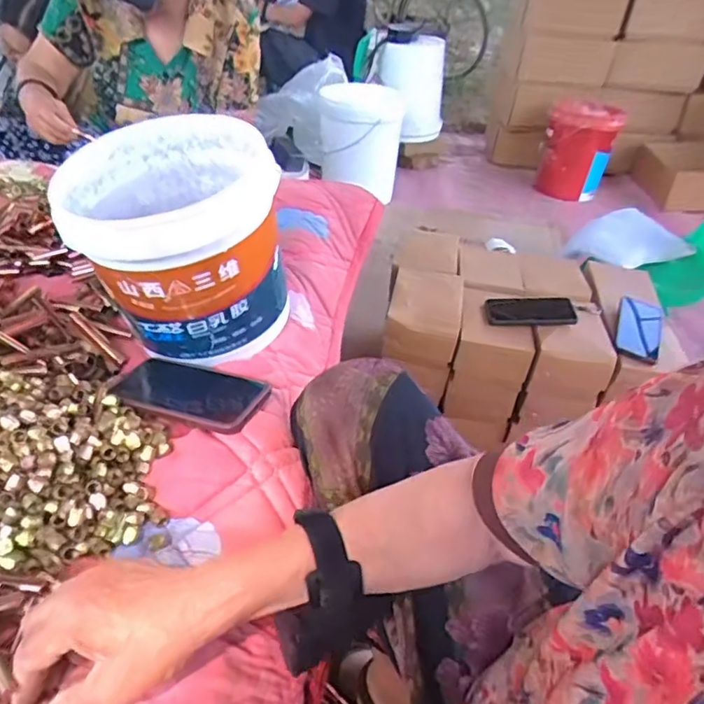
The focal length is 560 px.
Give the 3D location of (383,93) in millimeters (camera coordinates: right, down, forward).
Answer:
(139, -1131, 2439)

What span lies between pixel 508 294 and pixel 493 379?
20.9 cm

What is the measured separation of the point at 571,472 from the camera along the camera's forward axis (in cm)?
29.6

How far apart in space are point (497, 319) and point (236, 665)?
0.817 m

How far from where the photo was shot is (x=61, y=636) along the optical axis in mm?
316

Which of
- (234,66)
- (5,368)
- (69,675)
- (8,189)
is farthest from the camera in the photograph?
(234,66)

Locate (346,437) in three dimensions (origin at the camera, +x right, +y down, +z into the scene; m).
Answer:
(-0.005, 0.070, 0.457)

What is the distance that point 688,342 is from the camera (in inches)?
65.87

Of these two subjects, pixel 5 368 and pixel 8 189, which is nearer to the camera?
pixel 5 368

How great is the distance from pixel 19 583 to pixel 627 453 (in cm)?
40.4

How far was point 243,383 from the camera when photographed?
58.3cm

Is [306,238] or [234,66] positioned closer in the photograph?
[306,238]

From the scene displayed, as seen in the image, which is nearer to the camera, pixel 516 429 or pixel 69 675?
pixel 69 675

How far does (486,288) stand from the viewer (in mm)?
1163

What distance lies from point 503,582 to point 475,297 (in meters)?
0.738

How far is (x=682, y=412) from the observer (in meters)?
0.249

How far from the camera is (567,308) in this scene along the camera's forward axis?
108.7cm

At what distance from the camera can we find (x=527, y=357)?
40.47 inches

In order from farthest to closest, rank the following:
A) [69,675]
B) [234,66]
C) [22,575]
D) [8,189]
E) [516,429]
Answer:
[234,66] → [516,429] → [8,189] → [22,575] → [69,675]

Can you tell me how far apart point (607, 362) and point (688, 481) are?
2.789 feet

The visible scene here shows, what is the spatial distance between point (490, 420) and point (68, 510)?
2.874 feet

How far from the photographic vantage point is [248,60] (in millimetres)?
1354

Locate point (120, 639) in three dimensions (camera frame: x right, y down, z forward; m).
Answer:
(-0.130, 0.161, 0.313)
